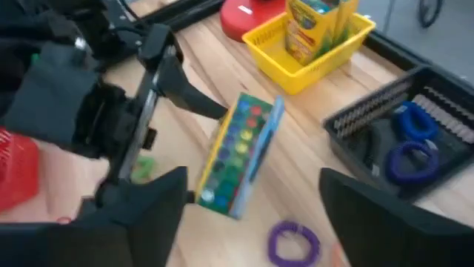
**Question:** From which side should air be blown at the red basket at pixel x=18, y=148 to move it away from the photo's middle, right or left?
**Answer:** Right.

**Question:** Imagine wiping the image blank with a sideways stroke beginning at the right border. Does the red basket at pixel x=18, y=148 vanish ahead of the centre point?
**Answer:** No.

